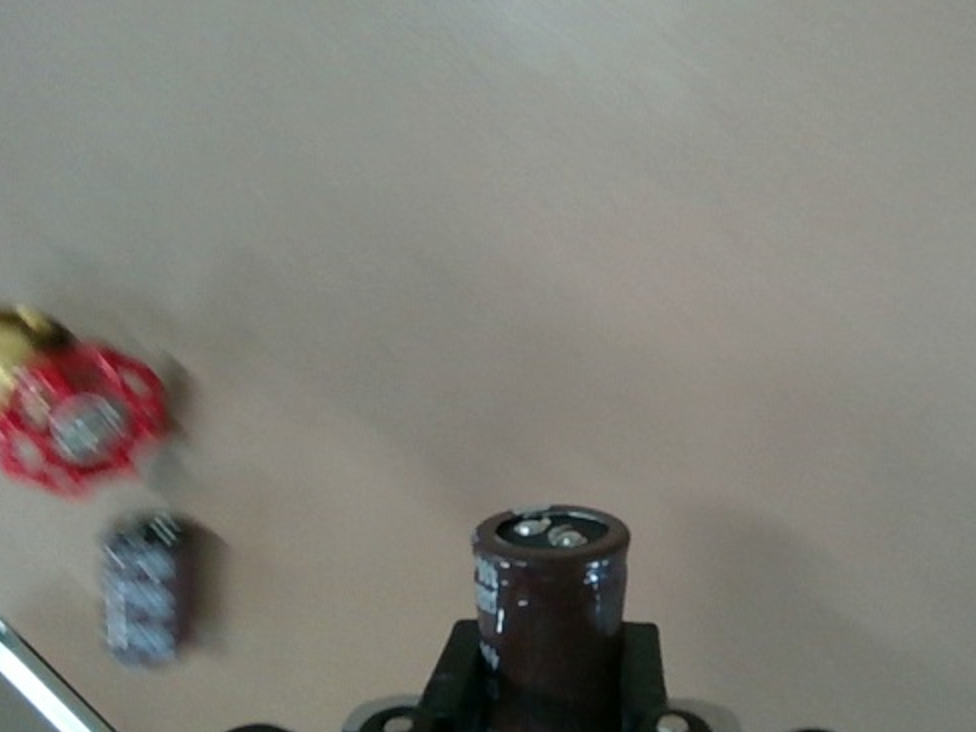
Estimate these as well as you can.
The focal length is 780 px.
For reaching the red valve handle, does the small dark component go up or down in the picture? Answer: Up
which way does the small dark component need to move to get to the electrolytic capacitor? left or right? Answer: Right
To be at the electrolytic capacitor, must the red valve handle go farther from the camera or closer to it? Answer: Closer
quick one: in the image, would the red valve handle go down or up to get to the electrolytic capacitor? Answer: Down
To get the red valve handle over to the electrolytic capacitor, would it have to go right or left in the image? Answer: Right
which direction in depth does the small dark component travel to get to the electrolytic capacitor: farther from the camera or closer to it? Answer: Closer
